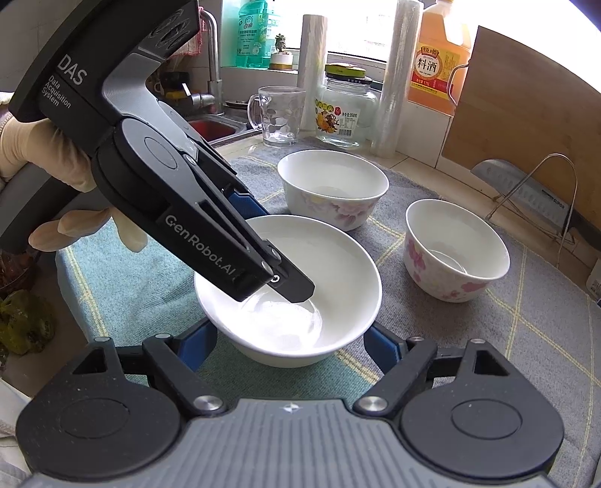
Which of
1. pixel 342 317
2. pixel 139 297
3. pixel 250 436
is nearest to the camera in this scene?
pixel 250 436

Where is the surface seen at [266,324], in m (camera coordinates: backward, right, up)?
(-0.165, -0.015, -0.041)

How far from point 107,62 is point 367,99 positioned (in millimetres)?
449

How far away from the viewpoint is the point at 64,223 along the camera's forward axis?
11.1 cm

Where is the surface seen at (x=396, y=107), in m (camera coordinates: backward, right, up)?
(-0.400, 0.178, 0.252)

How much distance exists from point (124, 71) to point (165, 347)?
11.2cm

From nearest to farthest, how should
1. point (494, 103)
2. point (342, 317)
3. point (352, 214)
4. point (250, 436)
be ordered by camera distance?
point (250, 436) → point (342, 317) → point (352, 214) → point (494, 103)

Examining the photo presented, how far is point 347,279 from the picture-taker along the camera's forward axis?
0.551 ft

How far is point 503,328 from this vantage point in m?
0.201

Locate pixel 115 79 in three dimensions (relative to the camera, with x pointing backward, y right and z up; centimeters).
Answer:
(-7.9, -7.1, 7.2)

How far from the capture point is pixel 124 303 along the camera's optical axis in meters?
0.198

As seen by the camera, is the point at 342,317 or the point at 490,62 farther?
the point at 490,62

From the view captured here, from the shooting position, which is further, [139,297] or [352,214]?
[352,214]

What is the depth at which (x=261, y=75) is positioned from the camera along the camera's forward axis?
1.999ft

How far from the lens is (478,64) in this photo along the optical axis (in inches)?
10.84

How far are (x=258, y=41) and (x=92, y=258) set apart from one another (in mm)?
693

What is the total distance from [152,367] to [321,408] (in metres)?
0.052

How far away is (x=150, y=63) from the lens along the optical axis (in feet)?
0.340

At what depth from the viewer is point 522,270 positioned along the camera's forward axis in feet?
0.865

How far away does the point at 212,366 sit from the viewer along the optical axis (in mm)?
169

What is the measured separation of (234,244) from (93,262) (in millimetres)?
214

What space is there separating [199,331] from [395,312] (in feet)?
0.515
